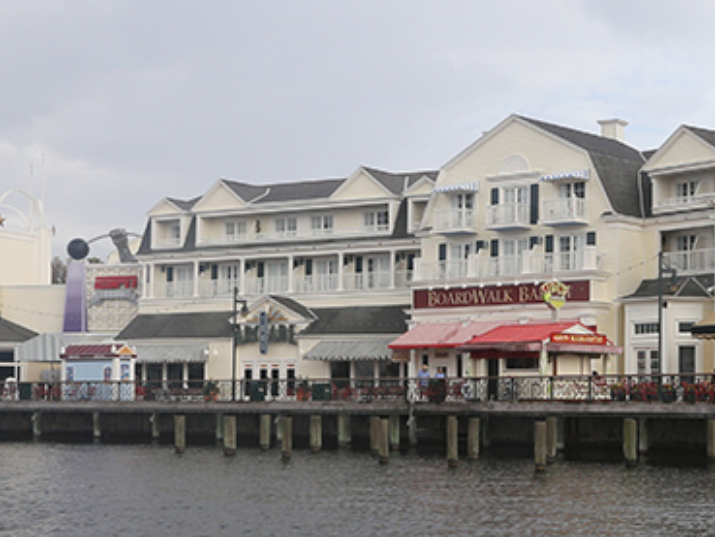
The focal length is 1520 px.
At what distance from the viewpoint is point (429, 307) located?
73.1 meters

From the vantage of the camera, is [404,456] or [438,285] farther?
[438,285]

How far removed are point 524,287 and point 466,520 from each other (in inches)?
1316

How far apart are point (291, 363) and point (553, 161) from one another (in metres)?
18.0

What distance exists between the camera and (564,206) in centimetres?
6831

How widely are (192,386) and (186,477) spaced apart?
2560cm

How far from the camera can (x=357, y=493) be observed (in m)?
43.3

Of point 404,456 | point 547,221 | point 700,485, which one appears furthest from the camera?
point 547,221

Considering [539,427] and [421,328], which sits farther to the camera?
[421,328]

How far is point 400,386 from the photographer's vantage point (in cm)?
6322

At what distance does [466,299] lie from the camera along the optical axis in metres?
71.3

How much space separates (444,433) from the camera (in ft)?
204

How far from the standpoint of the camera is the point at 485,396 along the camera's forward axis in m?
59.6

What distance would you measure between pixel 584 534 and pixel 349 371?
44.7 metres

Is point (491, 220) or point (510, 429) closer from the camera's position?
point (510, 429)

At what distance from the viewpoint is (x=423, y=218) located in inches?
3021

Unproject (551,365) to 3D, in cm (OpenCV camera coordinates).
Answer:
(839, 420, 6550)

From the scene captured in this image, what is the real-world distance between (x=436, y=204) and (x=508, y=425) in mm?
17368

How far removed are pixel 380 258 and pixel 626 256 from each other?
647 inches

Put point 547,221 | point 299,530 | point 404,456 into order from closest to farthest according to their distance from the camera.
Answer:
point 299,530 < point 404,456 < point 547,221

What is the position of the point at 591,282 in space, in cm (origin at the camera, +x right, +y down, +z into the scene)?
(1035, 61, 6655)

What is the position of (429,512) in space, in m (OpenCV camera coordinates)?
(1.80, 6.07, 37.96)

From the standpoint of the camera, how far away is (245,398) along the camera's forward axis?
69.8 meters
